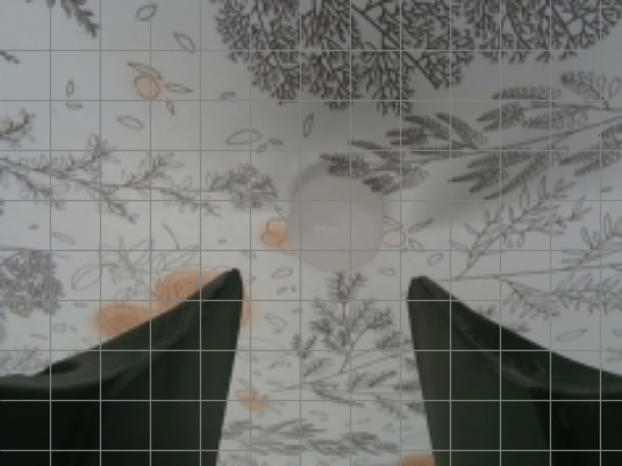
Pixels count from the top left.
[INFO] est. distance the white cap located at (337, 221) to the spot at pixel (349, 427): 13.3 cm
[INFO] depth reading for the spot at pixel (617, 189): 14.4 cm
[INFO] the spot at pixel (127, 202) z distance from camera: 16.8 cm
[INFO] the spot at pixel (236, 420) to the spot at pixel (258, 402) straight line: 2.2 cm
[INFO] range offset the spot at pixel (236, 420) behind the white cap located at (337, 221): 8.7 cm
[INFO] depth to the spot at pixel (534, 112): 13.2 cm
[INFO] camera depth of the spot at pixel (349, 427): 24.3 cm
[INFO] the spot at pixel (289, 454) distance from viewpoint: 26.6 cm
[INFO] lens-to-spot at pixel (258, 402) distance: 23.7 cm
